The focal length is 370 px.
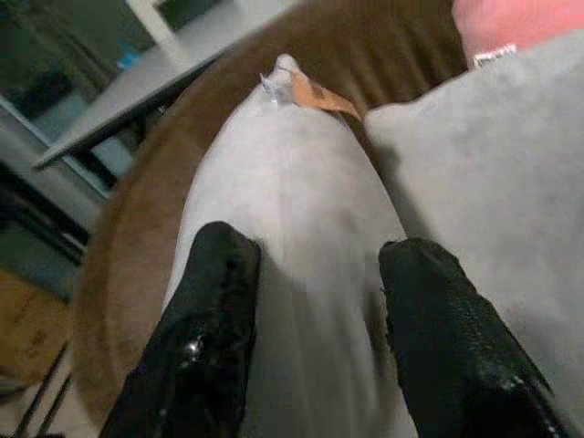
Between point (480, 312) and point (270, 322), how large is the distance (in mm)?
44

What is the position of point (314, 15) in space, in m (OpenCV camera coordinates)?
(0.028, -0.250, 0.467)

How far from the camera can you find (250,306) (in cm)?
7.6

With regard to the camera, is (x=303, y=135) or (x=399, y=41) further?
(x=399, y=41)

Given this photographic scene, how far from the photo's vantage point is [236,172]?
144mm

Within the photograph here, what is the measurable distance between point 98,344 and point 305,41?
429mm

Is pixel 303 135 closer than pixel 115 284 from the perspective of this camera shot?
Yes

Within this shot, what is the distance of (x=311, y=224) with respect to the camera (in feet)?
0.35

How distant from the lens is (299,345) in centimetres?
8.2

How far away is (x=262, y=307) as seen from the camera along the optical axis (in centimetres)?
8.9

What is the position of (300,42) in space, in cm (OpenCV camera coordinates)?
(1.1, -21.8, 47.1)

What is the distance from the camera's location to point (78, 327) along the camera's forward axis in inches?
15.96

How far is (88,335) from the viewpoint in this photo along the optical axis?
1.320 feet

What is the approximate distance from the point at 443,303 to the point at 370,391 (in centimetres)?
3.0

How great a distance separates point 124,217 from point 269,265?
414mm

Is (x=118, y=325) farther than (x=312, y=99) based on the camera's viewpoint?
Yes

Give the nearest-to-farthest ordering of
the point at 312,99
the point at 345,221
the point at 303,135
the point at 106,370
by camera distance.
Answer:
1. the point at 345,221
2. the point at 303,135
3. the point at 312,99
4. the point at 106,370

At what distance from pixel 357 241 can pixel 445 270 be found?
0.04m

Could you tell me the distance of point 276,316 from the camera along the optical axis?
3.41 inches

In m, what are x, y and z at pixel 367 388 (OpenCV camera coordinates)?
(0.017, 0.039, 0.084)

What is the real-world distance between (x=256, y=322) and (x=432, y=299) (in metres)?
0.04

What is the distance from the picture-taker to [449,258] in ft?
0.27

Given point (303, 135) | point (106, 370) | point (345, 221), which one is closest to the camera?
point (345, 221)
